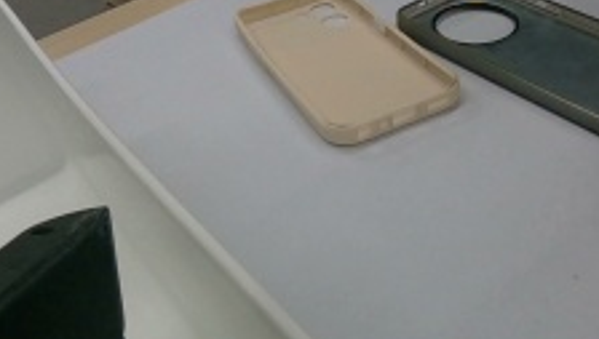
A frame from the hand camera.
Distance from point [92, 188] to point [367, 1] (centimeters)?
Roughly 24.1 cm
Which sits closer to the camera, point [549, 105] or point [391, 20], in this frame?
Point [549, 105]
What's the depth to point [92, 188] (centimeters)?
Roughly 27.6 cm
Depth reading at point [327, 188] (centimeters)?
Roughly 27.5 cm
